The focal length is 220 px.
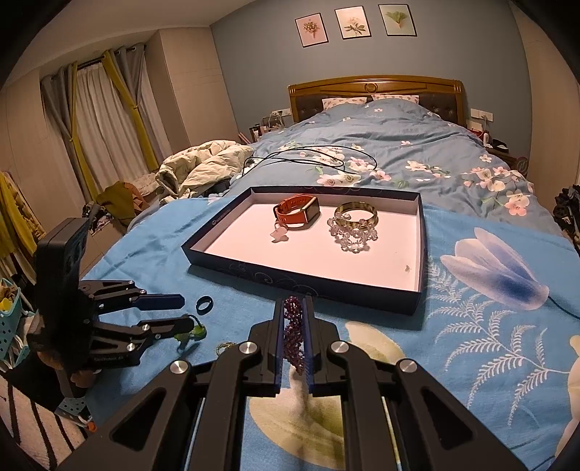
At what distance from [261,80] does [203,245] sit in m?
2.70

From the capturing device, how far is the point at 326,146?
0.84 m

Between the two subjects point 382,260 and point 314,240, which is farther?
point 314,240

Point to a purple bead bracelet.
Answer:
(293, 335)

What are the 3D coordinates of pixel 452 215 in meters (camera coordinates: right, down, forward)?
(0.238, -0.053, 0.262)

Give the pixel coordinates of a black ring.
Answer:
[204,304]

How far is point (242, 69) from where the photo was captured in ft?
6.74

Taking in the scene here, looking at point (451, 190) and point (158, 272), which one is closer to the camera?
point (158, 272)

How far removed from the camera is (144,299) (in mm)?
195

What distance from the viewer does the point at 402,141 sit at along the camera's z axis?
0.94 m

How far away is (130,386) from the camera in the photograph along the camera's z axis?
6.17 inches

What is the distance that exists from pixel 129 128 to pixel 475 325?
9.861 feet

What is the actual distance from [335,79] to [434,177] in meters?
1.86

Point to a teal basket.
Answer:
(11, 319)

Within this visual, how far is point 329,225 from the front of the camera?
0.30 m

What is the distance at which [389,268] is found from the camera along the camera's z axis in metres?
0.22

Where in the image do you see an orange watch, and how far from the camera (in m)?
[297,214], 0.307 m

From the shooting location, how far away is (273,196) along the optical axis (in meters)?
0.39

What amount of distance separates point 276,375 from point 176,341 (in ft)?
0.61

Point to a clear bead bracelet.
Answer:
(353,237)

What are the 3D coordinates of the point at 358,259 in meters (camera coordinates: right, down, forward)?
(0.076, 0.010, 0.244)

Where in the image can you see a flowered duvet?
(392, 145)

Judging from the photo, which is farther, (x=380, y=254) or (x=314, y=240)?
(x=314, y=240)
